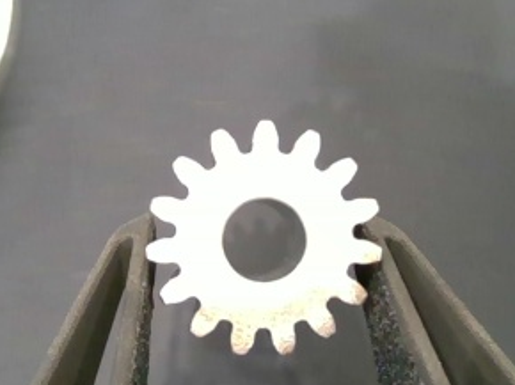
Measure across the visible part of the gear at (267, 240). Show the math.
Real span: about 3.6 cm
Edge pixels: (184, 158), (328, 301)
Apparent span = sqrt((328 - 184)^2 + (301 - 158)^2) = 203 px
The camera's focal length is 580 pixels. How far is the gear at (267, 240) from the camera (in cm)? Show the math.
Distance from the camera = focal length * real span / apparent span = 580 * 3.6 / 203 = 10.3 cm
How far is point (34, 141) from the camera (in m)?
0.213
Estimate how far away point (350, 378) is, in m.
0.190
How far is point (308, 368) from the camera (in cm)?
19.3
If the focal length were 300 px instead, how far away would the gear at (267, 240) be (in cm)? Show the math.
Distance from the camera = focal length * real span / apparent span = 300 * 3.6 / 203 = 5.3 cm
